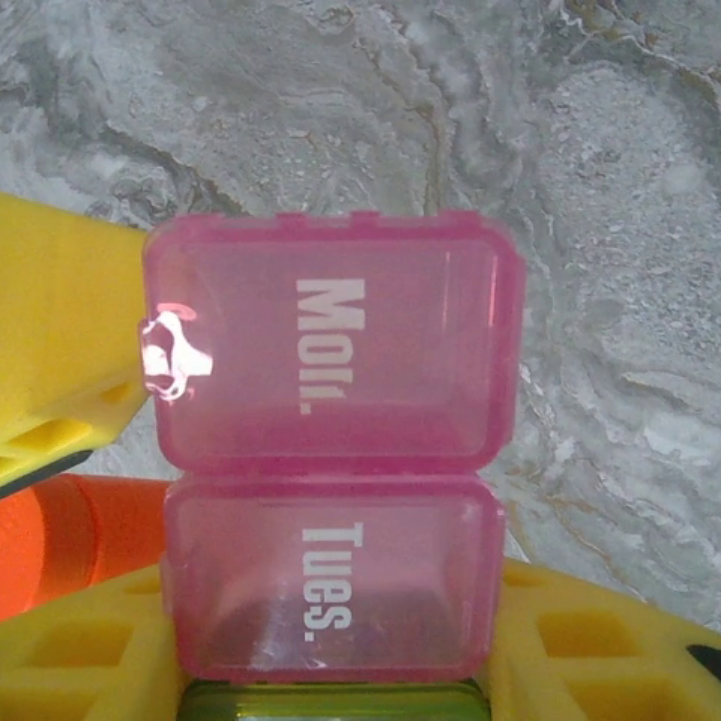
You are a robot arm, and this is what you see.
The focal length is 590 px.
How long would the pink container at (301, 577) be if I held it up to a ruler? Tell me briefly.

The object referred to as the pink container at (301, 577) is roughly 3.9 centimeters long.

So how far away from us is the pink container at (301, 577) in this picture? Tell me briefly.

Seen from the camera, the pink container at (301, 577) lies at a depth of 6.6 centimeters.

